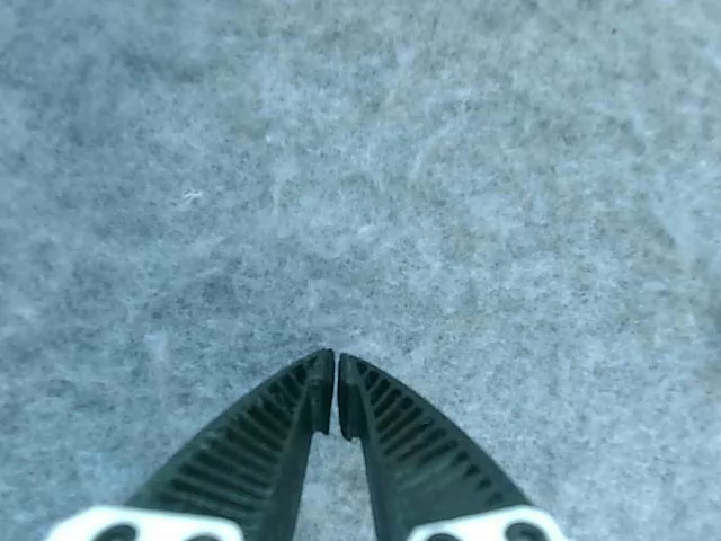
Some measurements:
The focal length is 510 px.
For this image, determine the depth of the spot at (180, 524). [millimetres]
About 75 millimetres.
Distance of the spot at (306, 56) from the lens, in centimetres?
I'd estimate 14.3 centimetres.
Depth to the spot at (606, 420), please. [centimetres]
That's 13.7 centimetres.
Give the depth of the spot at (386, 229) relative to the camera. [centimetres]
Looks like 14.0 centimetres.
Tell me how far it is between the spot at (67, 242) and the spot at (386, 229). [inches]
Around 3.4 inches.
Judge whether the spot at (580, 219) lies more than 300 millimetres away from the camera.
no
